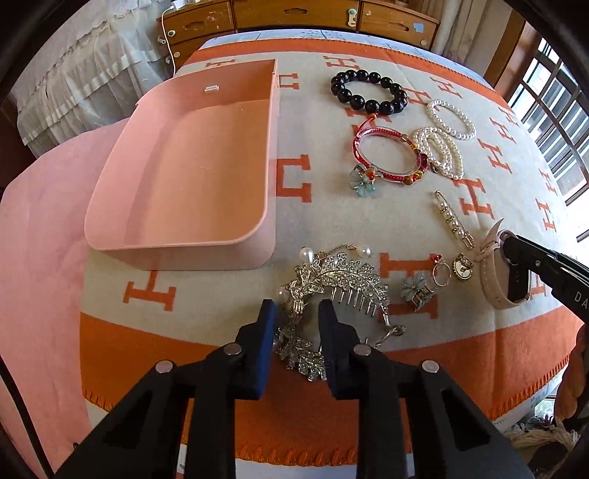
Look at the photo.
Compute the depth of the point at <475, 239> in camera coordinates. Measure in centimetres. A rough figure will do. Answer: 14 centimetres.
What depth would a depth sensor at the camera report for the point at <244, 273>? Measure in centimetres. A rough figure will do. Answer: 14 centimetres.
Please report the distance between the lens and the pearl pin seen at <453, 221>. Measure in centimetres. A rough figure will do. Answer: 14 centimetres.
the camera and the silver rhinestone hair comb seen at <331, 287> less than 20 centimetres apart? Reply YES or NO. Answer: YES.
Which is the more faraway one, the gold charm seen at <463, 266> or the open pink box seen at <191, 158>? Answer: The open pink box.
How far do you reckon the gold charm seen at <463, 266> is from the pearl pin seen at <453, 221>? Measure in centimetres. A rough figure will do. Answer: 4 centimetres.
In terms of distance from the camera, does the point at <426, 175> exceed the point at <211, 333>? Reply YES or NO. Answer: YES.
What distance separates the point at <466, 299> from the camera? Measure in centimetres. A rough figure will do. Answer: 13 centimetres.
